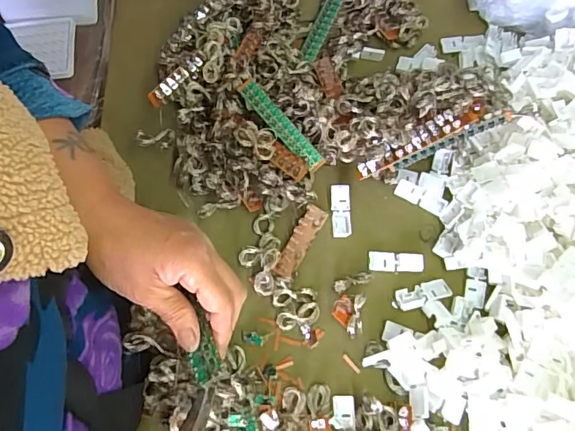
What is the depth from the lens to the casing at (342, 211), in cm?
51.0
